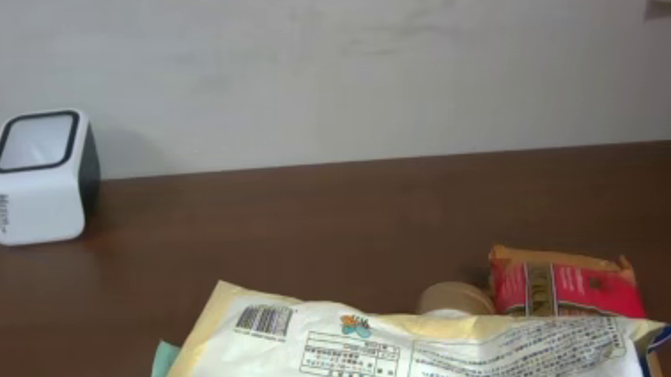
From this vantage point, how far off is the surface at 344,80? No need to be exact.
Approximately 60 centimeters.

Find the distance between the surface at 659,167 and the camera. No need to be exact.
Maybe 59 centimeters.

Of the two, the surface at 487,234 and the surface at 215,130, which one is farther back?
That would be the surface at 215,130.

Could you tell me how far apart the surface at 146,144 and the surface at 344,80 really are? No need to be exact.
Just about 22 centimeters.

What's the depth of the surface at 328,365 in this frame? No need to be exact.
Around 24 centimeters.

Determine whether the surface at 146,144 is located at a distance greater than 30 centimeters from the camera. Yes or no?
Yes.

